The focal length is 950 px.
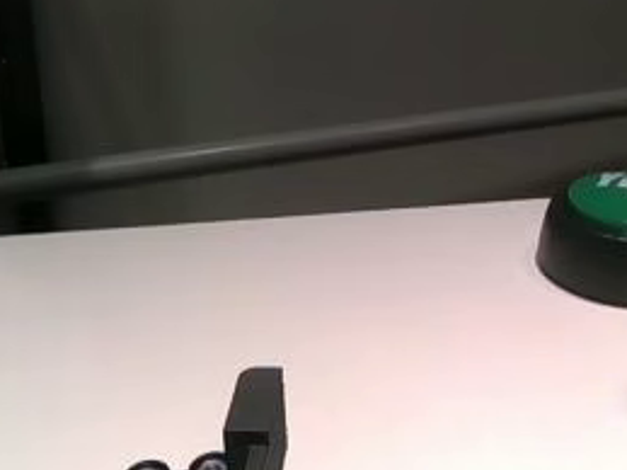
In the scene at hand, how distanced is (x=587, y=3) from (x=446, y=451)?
720 mm

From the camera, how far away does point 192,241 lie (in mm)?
464

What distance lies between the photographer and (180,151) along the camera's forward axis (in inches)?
27.64

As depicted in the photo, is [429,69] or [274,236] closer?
[274,236]

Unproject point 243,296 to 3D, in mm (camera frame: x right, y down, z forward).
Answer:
(-29, 25, 414)

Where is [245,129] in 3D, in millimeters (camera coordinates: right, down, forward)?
(-62, -100, 900)

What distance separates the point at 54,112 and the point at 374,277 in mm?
516

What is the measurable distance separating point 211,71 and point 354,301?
0.51 metres

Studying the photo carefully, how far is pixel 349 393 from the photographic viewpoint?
345mm

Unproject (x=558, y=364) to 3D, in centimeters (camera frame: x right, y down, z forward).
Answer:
(9.2, 4.8, 35.4)

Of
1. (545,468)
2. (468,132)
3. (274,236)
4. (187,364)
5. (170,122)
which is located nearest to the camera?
(545,468)

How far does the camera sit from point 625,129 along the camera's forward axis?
964mm

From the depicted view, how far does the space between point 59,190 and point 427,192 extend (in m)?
0.40

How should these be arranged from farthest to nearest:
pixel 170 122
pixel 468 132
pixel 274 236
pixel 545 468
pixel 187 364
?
1. pixel 170 122
2. pixel 468 132
3. pixel 274 236
4. pixel 187 364
5. pixel 545 468

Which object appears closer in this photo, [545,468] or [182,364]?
[545,468]

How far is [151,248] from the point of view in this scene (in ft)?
1.51

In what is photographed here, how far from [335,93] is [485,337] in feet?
1.84

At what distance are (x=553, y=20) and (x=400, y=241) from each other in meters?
0.55

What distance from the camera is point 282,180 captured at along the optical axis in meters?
0.91

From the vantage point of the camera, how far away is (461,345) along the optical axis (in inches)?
14.59

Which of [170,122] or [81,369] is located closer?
[81,369]

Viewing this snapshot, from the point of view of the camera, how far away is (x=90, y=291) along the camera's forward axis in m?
0.42

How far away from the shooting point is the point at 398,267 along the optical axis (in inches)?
16.95
